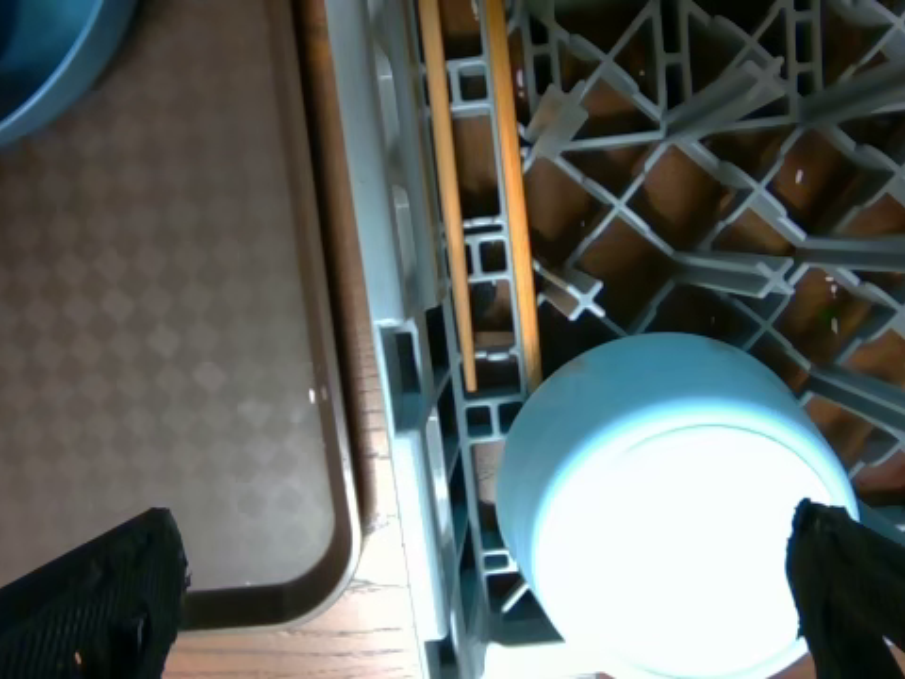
Between the wooden chopstick near (464,293) and the cup near (670,455), the closer to the fingers is the cup.
Projected onto the approach axis, the distance from the fingertips to the light-blue bowl near (53,36) comes to 19.9 centimetres.
For the TCP to aim directly at the light-blue bowl near (53,36), the required in-plane correction is 17.0 centimetres to the left and 8.0 centimetres up.
